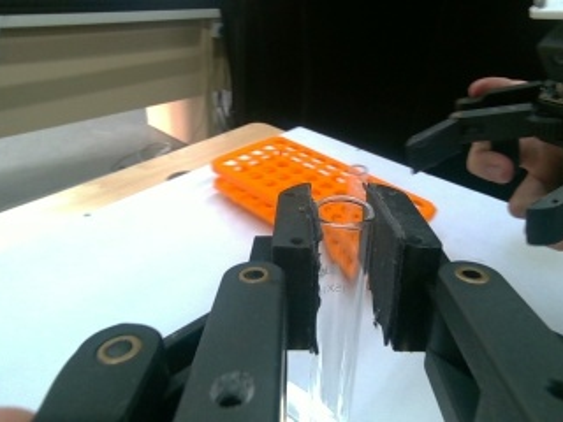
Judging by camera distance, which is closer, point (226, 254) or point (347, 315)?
point (347, 315)

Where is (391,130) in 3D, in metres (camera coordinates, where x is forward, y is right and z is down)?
(1.216, 0.355, -0.258)

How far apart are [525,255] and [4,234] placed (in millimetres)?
583

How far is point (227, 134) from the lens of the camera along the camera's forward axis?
705 mm

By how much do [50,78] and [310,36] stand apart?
3.131ft

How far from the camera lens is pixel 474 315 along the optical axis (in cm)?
6.1

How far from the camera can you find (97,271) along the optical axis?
0.37m

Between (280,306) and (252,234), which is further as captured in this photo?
(252,234)

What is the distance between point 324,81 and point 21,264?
3.870ft

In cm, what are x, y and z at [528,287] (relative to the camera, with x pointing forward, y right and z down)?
(37.5, 25.2, 7.8)

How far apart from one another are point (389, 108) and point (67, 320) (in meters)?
1.10

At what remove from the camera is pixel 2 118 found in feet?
4.51

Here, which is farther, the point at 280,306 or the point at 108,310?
the point at 108,310

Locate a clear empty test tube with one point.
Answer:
(338,291)

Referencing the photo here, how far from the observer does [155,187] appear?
0.50 m

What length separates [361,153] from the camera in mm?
610

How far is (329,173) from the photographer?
0.46 metres

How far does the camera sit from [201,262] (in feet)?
1.26
